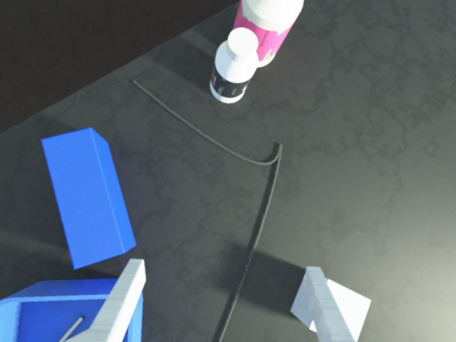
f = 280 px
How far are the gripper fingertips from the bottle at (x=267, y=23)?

approx 0.27 metres

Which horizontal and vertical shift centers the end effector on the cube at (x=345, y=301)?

About 0.13 metres right and 0.16 metres down.

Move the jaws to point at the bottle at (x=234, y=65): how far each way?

0.00 metres right and 0.08 metres up to line up with the bottle at (x=234, y=65).

